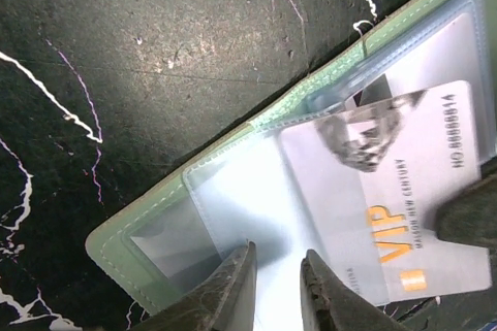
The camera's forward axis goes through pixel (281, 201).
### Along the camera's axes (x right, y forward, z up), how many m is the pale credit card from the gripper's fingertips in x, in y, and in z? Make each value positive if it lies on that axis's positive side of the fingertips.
(0.033, -0.014, 0.031)

